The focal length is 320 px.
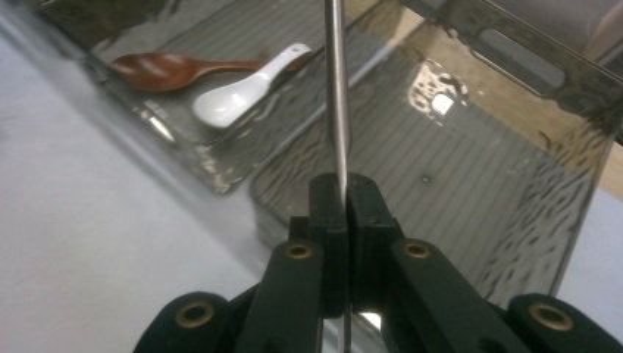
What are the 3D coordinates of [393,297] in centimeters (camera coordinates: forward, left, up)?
(7.1, -1.8, -2.7)

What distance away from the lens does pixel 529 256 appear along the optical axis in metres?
0.20

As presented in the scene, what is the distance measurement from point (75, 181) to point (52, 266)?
0.06 m

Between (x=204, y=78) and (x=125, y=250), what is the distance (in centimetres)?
15.2

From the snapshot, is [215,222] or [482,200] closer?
[215,222]

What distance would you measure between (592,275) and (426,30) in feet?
0.77

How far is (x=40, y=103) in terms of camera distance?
0.833ft

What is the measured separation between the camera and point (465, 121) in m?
0.30

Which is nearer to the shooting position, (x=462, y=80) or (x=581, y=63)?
(x=581, y=63)

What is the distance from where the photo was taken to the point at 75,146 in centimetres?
24.2

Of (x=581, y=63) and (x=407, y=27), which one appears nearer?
(x=581, y=63)

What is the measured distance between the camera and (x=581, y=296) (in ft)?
0.79

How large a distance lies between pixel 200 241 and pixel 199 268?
0.02 m

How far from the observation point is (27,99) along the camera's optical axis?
0.25m

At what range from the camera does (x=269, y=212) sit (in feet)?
0.52

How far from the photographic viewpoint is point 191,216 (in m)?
0.23

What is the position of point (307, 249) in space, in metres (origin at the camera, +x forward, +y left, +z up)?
(0.071, 0.001, -0.016)
